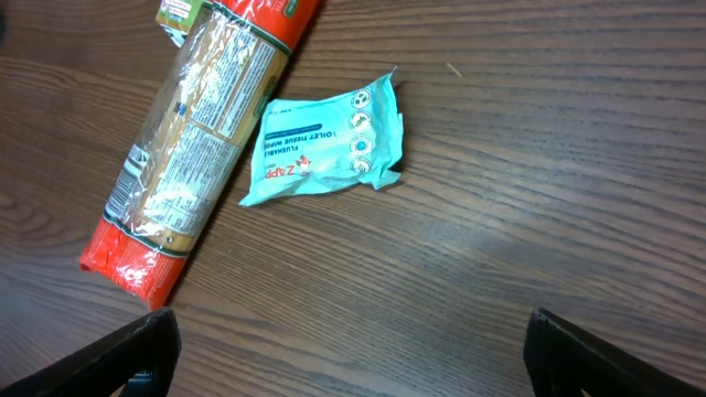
**Question:** The red-ended packet at 214,94 is not as close as the toilet tissue wipes packet at 329,139 to which side edge of the photo, left or right?
**Answer:** Right

**Question:** If someone behind the camera can't find the toilet tissue wipes packet at 329,139, should I say check to the right or left of the red-ended packet at 214,94?
**Answer:** Right

